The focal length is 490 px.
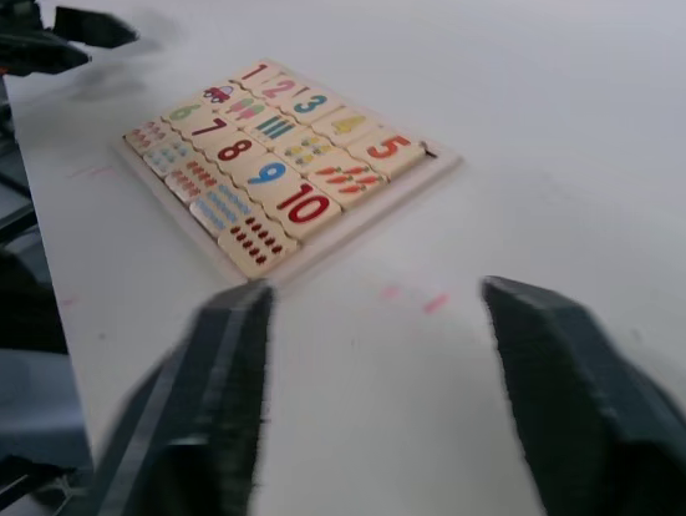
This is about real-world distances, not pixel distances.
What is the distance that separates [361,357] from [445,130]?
0.142m

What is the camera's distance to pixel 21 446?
14.21 inches

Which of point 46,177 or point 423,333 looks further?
point 46,177

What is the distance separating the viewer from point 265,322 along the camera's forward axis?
8.6 cm

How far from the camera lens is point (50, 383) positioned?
15.32 inches

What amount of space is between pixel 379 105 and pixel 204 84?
148 millimetres

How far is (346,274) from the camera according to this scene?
207 mm

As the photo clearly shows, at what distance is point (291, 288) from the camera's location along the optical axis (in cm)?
20.7

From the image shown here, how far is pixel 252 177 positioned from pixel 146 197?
6.7 cm

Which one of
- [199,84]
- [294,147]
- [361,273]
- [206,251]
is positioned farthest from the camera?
[199,84]

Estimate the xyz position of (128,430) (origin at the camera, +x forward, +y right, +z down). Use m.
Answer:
(0.058, -0.027, 0.021)

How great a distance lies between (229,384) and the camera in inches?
2.49

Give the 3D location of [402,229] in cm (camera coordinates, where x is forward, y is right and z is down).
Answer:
(21.8, 2.7, -1.2)

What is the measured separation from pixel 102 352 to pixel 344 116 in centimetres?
17.8

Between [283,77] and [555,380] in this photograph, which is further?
[283,77]

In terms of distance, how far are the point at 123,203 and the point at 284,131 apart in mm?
102

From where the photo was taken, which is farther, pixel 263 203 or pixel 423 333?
pixel 263 203

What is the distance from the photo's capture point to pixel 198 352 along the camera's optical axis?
67mm

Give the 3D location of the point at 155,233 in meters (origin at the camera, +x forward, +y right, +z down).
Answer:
(0.251, -0.099, -0.013)

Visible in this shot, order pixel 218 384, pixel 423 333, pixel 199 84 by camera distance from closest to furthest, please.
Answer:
pixel 218 384, pixel 423 333, pixel 199 84

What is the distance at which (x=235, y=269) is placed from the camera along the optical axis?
0.219 m

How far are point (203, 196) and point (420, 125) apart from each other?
12.5cm

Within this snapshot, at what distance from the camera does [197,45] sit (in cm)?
41.1
